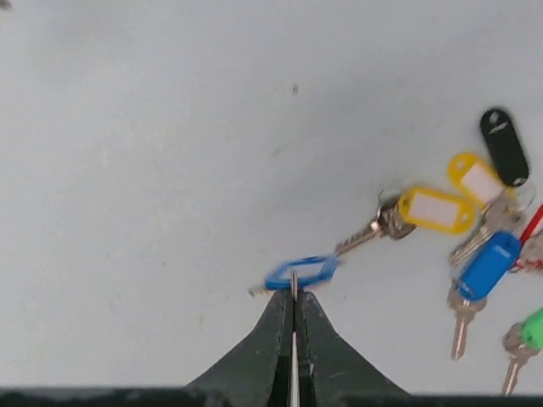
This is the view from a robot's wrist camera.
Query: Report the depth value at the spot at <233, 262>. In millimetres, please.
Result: The spot at <233, 262> sits about 295 millimetres away.
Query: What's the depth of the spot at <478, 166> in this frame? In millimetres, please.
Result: I'd estimate 292 millimetres.
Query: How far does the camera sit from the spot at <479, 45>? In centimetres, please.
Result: Roughly 28.7 centimetres from the viewpoint.
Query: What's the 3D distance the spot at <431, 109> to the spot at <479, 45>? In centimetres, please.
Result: Roughly 4.5 centimetres in a straight line.
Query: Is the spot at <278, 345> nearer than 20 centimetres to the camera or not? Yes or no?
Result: yes
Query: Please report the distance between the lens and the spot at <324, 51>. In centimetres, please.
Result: Maybe 28.3 centimetres.
